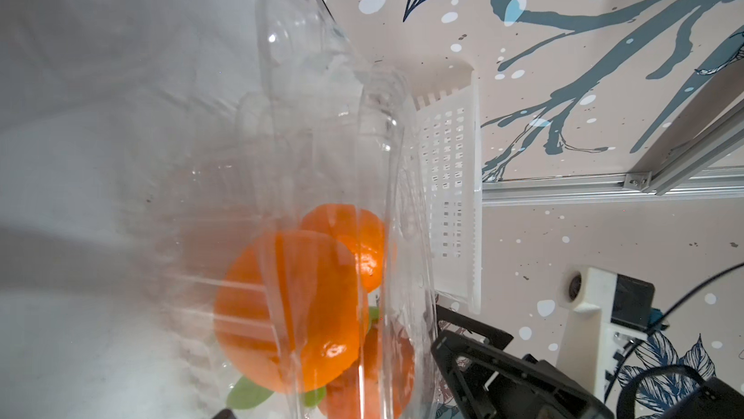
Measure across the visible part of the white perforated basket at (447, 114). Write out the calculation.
True span: about 22.9 cm
Edges: (447, 94), (459, 301)
Apparent span = sqrt((459 - 447)^2 + (301 - 94)^2) = 207 px
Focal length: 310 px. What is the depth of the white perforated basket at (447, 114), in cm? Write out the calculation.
Depth = focal length * true span / apparent span = 310 * 22.9 / 207 = 34.3 cm
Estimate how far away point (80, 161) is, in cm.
9.5
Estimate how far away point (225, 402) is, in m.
0.150
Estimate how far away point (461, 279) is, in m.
0.310
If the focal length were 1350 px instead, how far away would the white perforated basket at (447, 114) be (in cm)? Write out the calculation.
Depth = focal length * true span / apparent span = 1350 * 22.9 / 207 = 149.3 cm
